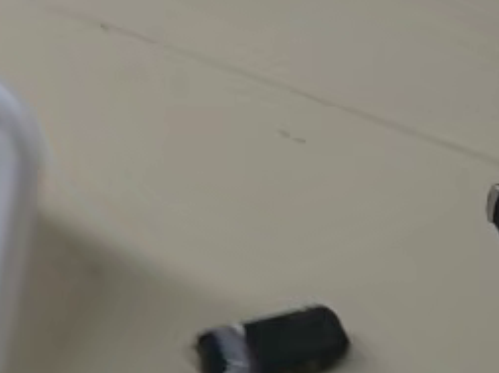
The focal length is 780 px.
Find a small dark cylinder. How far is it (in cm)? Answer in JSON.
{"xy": [273, 356], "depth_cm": 20.6}
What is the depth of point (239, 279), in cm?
24.2
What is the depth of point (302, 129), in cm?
28.7
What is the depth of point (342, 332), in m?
0.214
